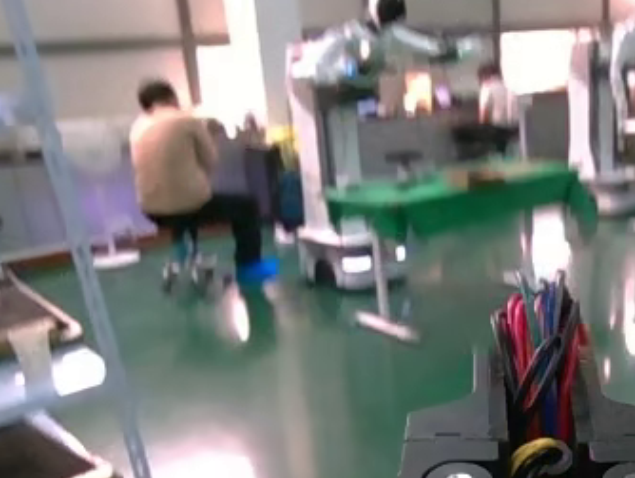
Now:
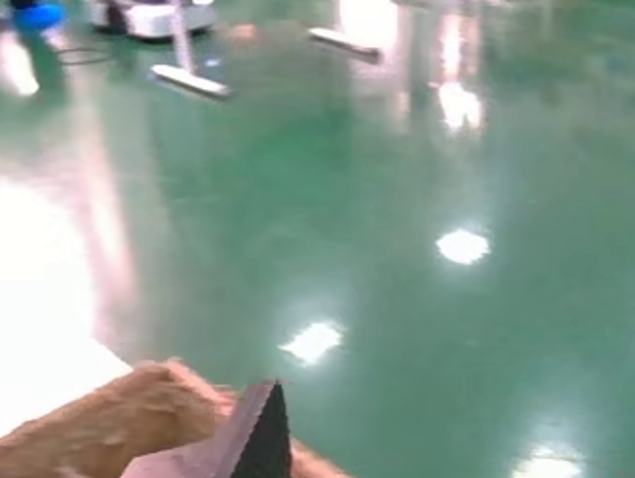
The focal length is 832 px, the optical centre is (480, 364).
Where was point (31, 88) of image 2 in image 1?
[246, 337]
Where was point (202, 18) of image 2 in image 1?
[400, 269]
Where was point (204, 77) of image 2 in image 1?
[399, 323]
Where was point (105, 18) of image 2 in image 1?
[315, 270]
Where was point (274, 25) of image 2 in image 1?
[461, 269]
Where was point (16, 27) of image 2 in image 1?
[239, 282]
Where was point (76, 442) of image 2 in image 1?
out of view
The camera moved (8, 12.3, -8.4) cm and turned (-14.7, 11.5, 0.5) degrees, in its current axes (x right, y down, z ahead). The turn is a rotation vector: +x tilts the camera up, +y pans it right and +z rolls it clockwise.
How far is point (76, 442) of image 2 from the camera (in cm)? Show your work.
Same point in image 1: out of view, so can't triangulate
Estimated depth ≈ 50.8 cm
